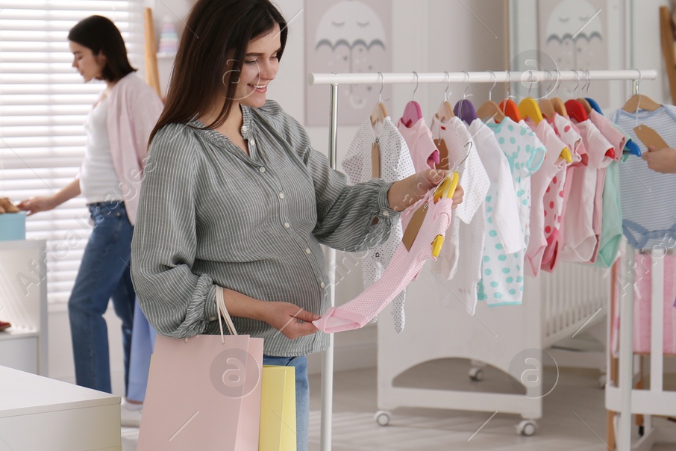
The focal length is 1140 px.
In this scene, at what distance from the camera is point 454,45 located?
5.68 meters

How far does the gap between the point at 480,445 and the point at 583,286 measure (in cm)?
121

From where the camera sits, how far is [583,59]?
16.3ft

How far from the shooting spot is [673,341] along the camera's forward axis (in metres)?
3.85

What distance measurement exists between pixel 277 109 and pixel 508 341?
2.44 meters

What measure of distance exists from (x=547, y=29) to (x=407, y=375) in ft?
5.62

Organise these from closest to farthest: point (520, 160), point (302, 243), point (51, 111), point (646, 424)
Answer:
point (302, 243), point (520, 160), point (646, 424), point (51, 111)

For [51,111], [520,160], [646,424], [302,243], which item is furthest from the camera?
[51,111]

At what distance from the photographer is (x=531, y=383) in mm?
4361

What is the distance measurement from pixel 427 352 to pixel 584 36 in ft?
5.25

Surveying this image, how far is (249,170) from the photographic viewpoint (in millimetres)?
2022

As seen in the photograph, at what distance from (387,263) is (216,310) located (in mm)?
532

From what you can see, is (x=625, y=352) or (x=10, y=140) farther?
(x=10, y=140)

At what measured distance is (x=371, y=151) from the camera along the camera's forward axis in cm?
243

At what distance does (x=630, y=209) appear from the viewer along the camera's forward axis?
2648 millimetres

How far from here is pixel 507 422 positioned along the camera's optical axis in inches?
176

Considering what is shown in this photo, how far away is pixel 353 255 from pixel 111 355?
1162 millimetres

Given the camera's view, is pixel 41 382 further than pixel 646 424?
No

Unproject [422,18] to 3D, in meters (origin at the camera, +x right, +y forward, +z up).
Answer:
(0.42, 5.61, 1.02)

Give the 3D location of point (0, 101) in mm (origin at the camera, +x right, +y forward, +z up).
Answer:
(-1375, 4719, 507)

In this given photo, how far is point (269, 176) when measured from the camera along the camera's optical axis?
204 centimetres

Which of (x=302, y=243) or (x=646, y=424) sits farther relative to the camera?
(x=646, y=424)

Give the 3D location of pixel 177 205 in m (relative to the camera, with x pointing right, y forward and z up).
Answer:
(-0.27, 1.93, 0.03)
